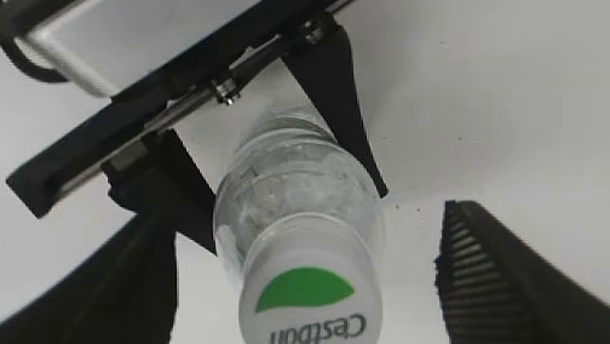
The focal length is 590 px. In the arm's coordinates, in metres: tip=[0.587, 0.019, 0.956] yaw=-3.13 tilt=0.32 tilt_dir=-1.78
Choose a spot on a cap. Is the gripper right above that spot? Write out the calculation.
Cap: at (309, 326)
Going straight down, the gripper lands at: (305, 225)
Offset right in the picture ~ 0.000 m
Offset up in the picture ~ -0.020 m
Picture right, in the arm's axes = (cos(yaw), sin(yaw)) = (cos(-3.13), sin(-3.13)) = (-1.000, -0.012)
Picture up, in the arm's axes = (-sin(yaw), cos(yaw)) = (0.012, -1.000)
Move = offset right * picture right + offset up * picture up = 0.000 * (-1.000, -0.012) + (-0.020) * (0.012, -1.000) = (0.000, 0.020) m
Goal = tip + move = (0.587, 0.019) + (0.000, 0.020) = (0.587, 0.039) m
Length of the move = sqrt(0.000**2 + 0.020**2) = 0.02000 m
Lined up (within 0.02 m)? 0.02000 >= 0.02, so no
